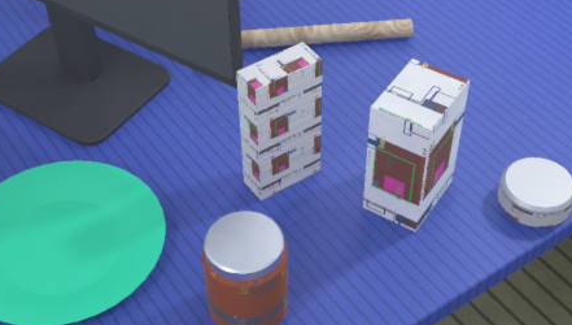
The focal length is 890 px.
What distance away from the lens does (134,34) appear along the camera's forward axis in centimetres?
104.9

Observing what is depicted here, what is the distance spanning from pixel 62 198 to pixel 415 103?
1.411ft

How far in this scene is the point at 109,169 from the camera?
42.08 inches

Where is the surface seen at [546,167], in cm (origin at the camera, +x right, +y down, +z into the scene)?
(30.3, 0.5, 103.9)

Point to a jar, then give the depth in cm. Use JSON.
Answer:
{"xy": [245, 273], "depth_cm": 84.7}

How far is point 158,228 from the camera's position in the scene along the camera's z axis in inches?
39.58

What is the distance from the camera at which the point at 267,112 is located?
0.963 m

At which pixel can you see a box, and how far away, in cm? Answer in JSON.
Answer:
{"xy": [414, 142], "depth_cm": 92.6}

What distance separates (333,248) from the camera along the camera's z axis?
1.004 meters

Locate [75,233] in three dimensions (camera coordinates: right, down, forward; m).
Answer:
(-0.240, 0.081, 1.019)

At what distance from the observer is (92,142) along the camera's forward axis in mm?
1116

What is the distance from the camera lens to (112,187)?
3.465 ft

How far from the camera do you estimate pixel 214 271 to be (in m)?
0.866
